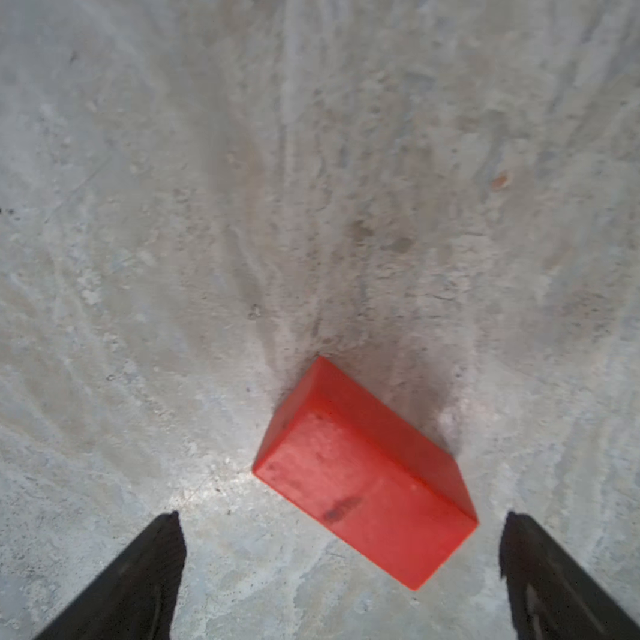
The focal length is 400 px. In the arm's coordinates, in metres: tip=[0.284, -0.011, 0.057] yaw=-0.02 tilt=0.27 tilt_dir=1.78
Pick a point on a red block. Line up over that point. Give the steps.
Red block: at (364, 474)
Where the gripper would land: (339, 489)
Gap right in the picture ≈ 0.006 m
Gap up in the picture ≈ 0.004 m
Picture right, in the arm's axes = (cos(yaw), sin(yaw)) = (cos(-0.02), sin(-0.02)) = (1.000, -0.020)
Picture up, in the arm's axes = (-sin(yaw), cos(yaw)) = (0.020, 1.000)
Move = gap right * picture right + gap up * picture up = 0.006 * (1.000, -0.020) + 0.004 * (0.020, 1.000) = (0.006, 0.004) m
Target = tip + move = (0.284, -0.011) + (0.006, 0.004) = (0.290, -0.007) m
Distance to move = sqrt(0.006^2 + 0.004^2) = 0.007 m
Lined up before moving (within 0.02 m)? 0.007 < 0.02, so yes
